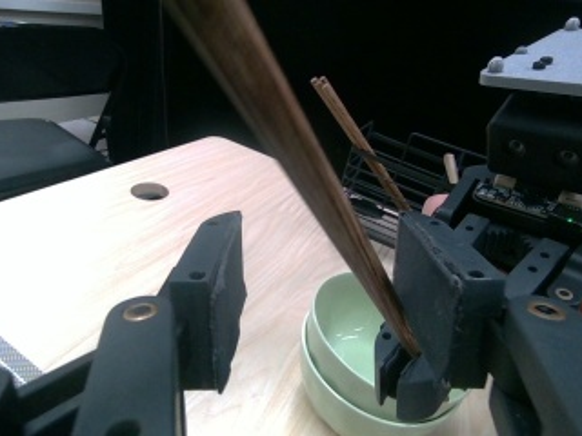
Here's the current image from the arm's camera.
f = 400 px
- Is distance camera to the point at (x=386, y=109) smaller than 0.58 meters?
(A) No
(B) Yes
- A
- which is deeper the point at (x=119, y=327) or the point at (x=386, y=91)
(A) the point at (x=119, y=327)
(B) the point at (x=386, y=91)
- B
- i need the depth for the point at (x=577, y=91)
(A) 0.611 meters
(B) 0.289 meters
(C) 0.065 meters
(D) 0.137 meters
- D
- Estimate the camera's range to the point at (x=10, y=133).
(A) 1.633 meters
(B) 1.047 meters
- B
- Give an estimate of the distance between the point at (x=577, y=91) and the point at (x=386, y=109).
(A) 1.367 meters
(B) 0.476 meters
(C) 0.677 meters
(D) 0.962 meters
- D
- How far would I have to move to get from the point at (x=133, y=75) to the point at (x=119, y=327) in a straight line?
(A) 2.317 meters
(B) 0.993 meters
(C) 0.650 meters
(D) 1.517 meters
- D
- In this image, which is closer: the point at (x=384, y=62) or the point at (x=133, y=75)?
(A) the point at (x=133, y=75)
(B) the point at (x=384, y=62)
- B
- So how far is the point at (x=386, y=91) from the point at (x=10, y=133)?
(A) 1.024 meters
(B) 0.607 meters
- A
